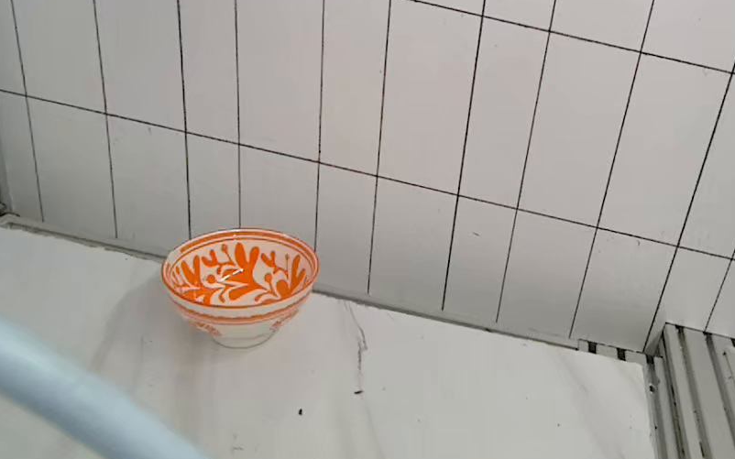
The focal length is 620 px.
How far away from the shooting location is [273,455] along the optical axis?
44.7 cm

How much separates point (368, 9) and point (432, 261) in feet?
0.79

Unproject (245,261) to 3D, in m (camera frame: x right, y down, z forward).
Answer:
(-0.096, 0.024, 0.578)

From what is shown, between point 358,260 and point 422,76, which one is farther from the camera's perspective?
point 358,260

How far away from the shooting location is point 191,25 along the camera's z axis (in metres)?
0.62

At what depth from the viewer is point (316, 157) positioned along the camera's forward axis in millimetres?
638

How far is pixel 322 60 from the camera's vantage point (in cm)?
59.2

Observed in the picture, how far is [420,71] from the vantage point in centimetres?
56.4

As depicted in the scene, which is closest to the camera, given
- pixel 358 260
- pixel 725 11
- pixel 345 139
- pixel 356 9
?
pixel 725 11

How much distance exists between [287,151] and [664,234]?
1.242 feet

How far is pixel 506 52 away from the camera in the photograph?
0.53m

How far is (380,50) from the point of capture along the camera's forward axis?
0.57 meters

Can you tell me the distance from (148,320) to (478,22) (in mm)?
355

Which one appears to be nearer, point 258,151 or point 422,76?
point 422,76

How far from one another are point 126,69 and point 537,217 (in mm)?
417

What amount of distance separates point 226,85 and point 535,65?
0.974ft

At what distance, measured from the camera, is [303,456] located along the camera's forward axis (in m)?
0.44

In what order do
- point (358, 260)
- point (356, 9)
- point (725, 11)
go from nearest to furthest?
point (725, 11)
point (356, 9)
point (358, 260)

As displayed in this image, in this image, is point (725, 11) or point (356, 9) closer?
point (725, 11)

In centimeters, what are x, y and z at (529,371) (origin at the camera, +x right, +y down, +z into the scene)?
(14.1, 11.4, 51.8)

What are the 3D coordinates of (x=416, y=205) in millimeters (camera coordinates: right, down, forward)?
(55, -23, 624)

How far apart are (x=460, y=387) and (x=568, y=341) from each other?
155 mm

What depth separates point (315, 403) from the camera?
19.08 inches
